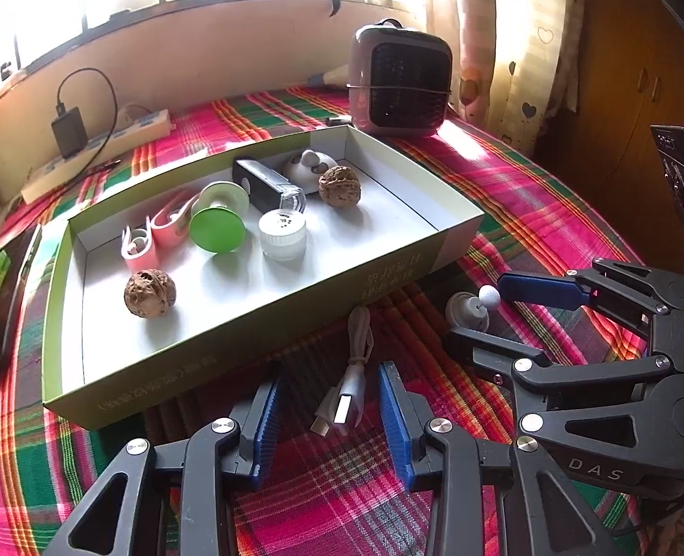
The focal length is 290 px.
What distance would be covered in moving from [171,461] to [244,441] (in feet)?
0.07

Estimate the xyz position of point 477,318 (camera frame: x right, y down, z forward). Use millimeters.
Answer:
(66, 19, 133)

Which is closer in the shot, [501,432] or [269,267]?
[501,432]

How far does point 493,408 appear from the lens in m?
0.12

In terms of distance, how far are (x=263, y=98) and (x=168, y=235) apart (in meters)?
0.38

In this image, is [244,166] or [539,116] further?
[539,116]

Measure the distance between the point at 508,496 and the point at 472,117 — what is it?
535 millimetres

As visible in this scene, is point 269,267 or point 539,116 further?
point 539,116

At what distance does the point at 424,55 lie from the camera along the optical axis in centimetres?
23.5

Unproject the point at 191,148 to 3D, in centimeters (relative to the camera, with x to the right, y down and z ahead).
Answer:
(-16.1, -14.3, 26.9)

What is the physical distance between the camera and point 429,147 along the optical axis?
303 mm

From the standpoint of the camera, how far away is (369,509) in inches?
3.47

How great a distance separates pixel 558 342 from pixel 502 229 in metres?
0.10

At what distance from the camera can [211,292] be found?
14.9 centimetres

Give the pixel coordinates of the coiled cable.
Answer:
[350,376]

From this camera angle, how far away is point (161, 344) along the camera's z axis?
0.408 feet

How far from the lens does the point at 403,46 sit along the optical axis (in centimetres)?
22.5

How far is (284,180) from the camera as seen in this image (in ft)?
0.59
